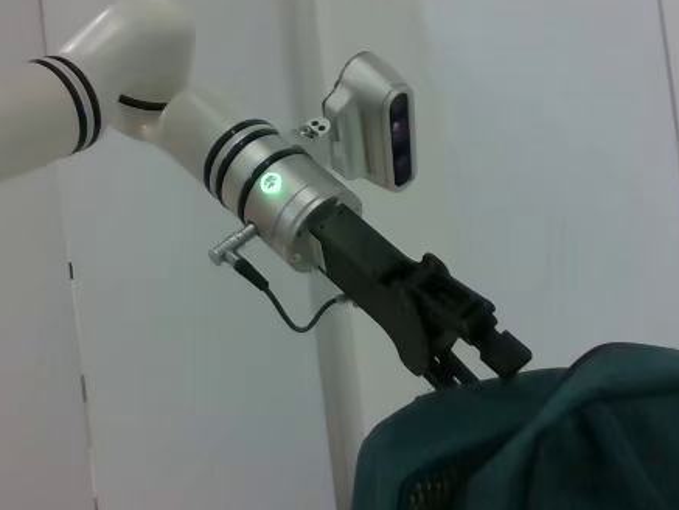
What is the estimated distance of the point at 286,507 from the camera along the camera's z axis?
4.400 feet

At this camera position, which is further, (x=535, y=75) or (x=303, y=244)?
(x=535, y=75)

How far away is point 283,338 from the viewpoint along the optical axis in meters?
1.373

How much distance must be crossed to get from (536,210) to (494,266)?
94 millimetres

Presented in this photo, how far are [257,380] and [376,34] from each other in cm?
51.9

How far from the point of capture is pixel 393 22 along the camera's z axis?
3.689ft

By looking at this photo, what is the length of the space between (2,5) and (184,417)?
0.643m

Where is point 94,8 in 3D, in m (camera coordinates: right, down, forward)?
(-0.355, -0.356, 1.396)

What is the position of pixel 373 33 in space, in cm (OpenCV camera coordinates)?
(4.2, -27.2, 117.3)

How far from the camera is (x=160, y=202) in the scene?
1.381m

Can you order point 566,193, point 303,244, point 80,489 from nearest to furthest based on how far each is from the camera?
point 303,244 → point 566,193 → point 80,489

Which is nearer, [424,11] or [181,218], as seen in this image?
[424,11]

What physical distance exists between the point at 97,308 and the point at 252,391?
0.826 feet

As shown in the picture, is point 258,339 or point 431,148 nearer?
point 431,148

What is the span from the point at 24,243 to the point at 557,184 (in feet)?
2.673

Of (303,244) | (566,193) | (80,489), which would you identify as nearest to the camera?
(303,244)

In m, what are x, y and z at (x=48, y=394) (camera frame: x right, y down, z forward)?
(-0.410, 0.197, 1.334)

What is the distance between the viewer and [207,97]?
58.5 cm

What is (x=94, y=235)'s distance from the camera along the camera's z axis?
4.488ft

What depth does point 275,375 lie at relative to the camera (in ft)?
4.483

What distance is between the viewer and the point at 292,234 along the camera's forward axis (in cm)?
53.1

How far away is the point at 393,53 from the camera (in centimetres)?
112.9

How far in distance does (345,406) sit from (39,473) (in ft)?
1.434
